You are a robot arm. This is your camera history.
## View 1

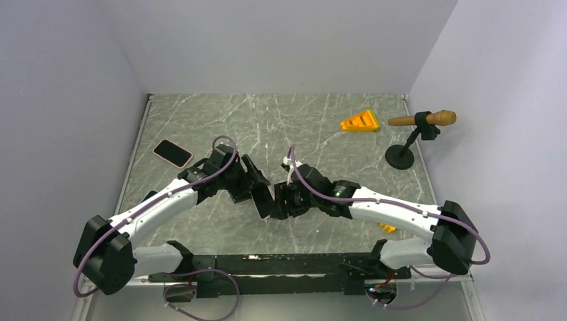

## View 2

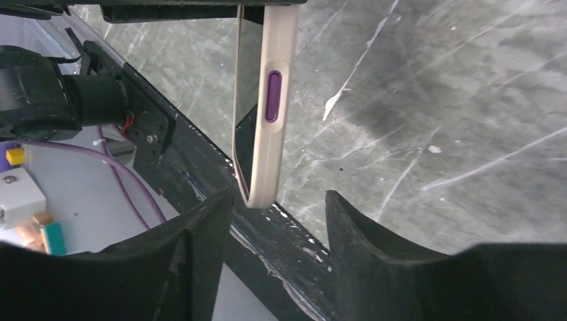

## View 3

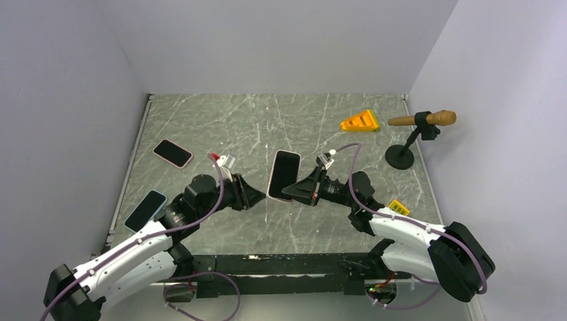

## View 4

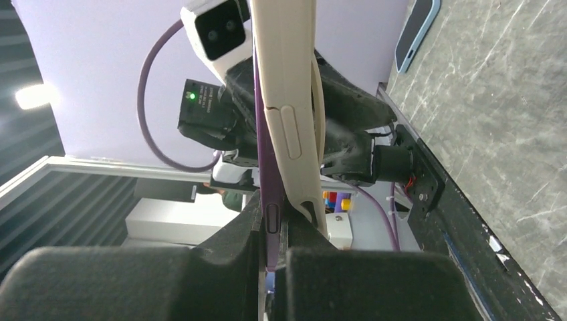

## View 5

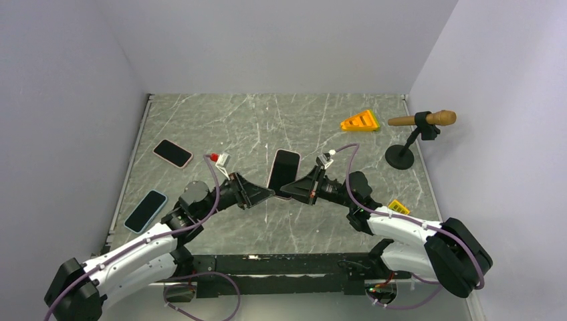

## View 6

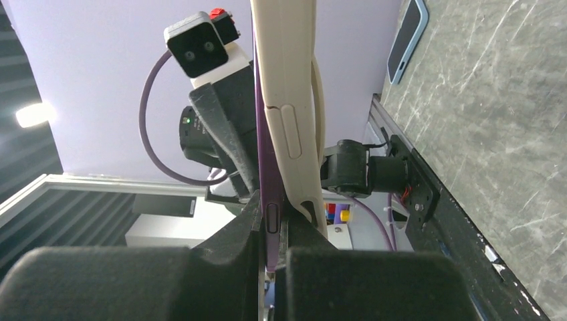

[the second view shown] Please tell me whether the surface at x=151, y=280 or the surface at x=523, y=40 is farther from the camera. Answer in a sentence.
I think the surface at x=523, y=40.
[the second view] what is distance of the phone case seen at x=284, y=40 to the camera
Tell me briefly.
Maybe 9.8 centimeters.
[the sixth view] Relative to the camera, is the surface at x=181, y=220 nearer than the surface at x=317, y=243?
no
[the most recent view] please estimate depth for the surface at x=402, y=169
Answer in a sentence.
I'd say 47.8 centimeters.
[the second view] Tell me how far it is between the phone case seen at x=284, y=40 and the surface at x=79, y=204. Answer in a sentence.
That's roughly 60.7 centimeters.
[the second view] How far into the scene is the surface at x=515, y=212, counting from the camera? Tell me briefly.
Somewhere near 19.3 centimeters.
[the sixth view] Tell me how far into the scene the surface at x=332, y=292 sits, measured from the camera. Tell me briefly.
3.1 centimeters or so.
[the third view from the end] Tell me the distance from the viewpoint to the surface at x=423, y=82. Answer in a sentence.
It's 48.9 centimeters away.
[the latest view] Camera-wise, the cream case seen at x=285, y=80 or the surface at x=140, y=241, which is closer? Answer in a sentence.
The cream case seen at x=285, y=80 is nearer the lens.
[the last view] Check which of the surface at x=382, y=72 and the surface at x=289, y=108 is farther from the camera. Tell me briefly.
Farther: the surface at x=382, y=72
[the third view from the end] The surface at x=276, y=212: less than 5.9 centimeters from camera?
no
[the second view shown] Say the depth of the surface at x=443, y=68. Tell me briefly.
Maybe 19.7 centimeters.
